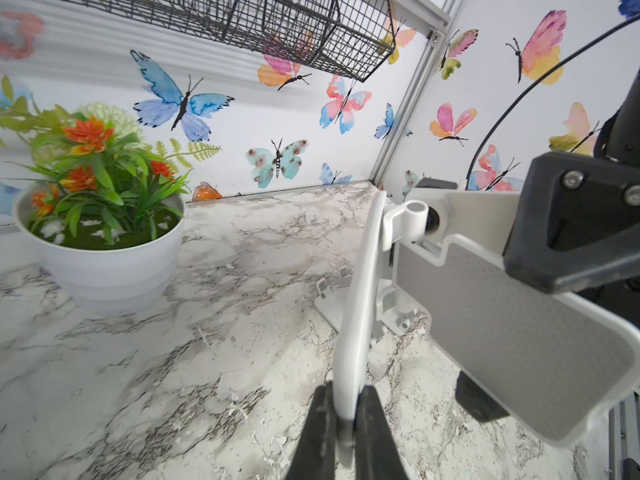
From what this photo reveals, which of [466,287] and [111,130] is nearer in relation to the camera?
[466,287]

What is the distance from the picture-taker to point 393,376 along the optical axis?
376mm

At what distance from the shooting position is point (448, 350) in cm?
10.4

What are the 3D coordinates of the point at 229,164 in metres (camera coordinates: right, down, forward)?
(-0.170, -0.134, 0.529)

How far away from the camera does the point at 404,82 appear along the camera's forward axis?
2.277 ft

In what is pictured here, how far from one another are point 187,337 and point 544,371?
1.131 ft

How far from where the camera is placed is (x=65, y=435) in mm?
243

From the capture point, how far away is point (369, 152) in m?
0.782

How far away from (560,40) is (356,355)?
73.9 centimetres

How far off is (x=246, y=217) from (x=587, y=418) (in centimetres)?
50.7

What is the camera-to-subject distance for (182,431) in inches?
10.47

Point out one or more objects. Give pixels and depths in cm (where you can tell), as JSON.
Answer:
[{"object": "thin plate", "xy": [357, 299]}, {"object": "grey-padded plate", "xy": [513, 331], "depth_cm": 8.2}]

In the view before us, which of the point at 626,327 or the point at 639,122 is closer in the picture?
the point at 626,327

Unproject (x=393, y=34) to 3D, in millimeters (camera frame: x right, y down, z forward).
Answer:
(154, -396, 551)

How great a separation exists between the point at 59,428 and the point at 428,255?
0.333 m

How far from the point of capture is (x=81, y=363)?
11.11 inches

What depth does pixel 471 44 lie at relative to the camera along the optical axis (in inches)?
24.13

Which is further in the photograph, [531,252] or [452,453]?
[452,453]
